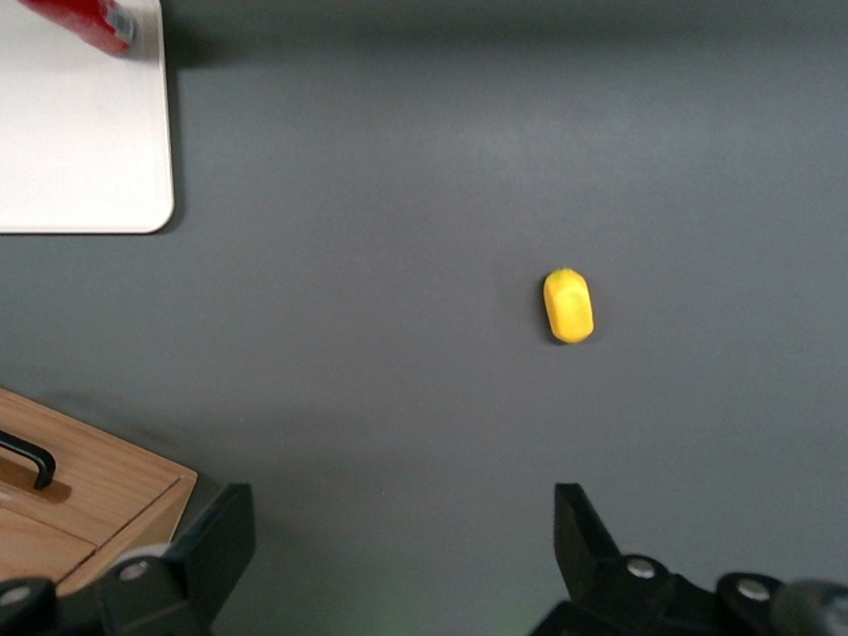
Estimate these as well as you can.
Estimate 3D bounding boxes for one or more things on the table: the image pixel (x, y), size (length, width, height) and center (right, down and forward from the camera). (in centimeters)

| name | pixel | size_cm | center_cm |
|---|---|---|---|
| yellow block | [566, 293] | [7.9, 4.5, 5.0] | [15.5, -1.3, 56.0] |

